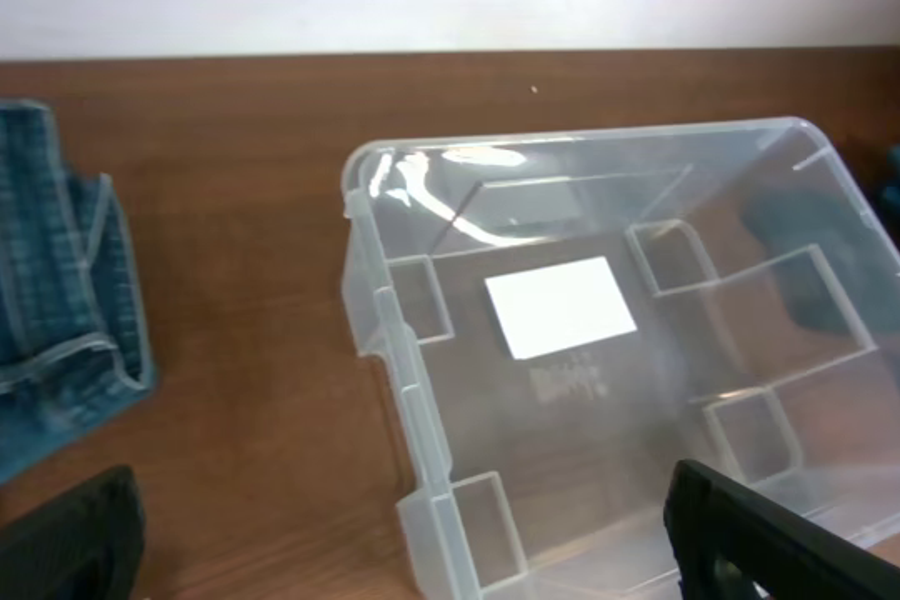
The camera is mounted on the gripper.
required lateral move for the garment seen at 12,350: left
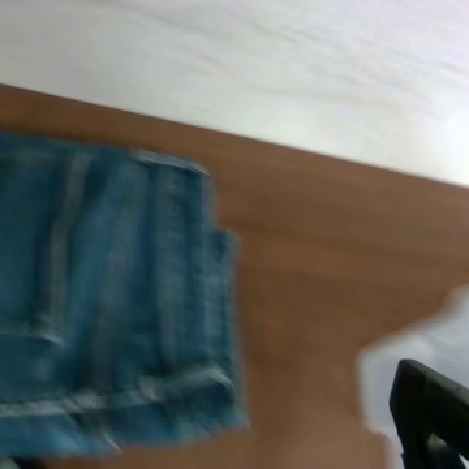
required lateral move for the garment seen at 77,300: left
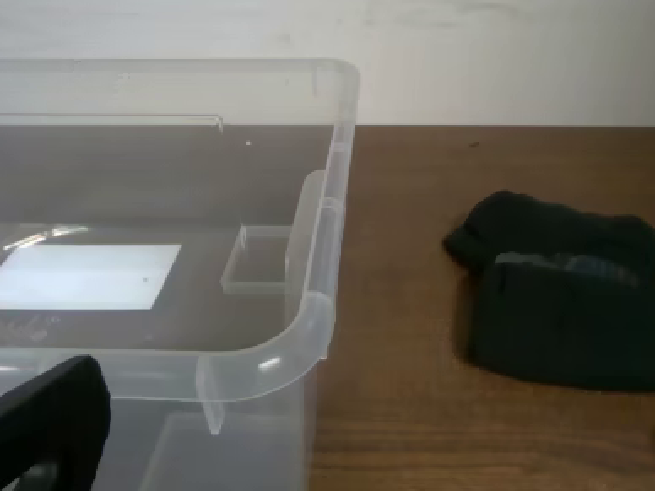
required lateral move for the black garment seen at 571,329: right
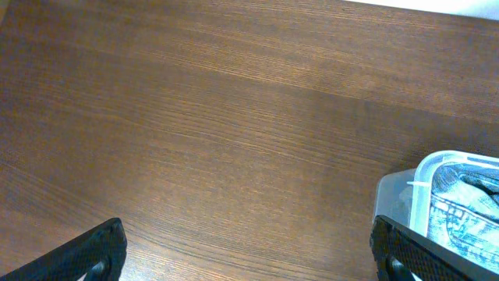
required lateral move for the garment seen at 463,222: right
